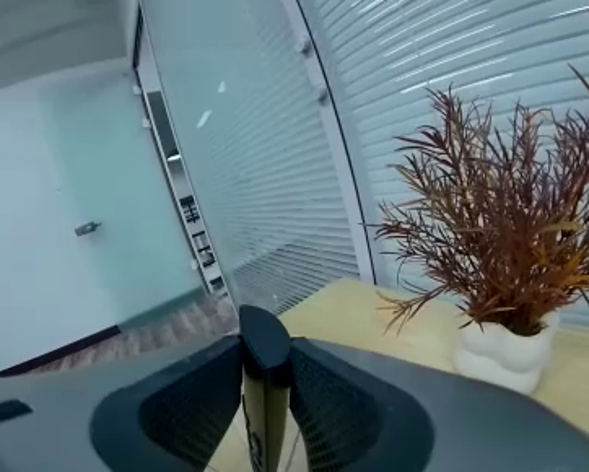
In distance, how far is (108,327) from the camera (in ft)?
6.079

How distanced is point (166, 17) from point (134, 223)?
1.692 meters

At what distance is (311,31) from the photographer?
1.185 ft

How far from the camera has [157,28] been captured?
2.981 ft

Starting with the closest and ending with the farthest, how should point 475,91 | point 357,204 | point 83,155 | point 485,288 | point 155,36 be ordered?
point 485,288 → point 475,91 → point 357,204 → point 155,36 → point 83,155

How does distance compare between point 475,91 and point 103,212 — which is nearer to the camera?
point 475,91

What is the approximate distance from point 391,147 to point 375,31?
0.178 metres

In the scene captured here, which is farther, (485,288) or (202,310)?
(202,310)

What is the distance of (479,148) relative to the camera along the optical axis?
0.192 metres

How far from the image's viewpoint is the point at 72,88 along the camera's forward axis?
1457 mm

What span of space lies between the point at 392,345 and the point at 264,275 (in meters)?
0.680

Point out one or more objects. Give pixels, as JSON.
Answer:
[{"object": "slim black remote control", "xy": [259, 399]}]

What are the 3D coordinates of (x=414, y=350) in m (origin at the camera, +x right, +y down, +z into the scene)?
(0.155, 0.149, 0.292)

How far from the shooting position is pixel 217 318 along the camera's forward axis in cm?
198.6

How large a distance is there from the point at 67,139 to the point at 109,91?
581 mm

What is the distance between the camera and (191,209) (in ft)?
7.297

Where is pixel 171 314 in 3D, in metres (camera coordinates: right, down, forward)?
(-1.184, 0.792, 2.184)

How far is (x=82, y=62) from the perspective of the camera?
1457 millimetres
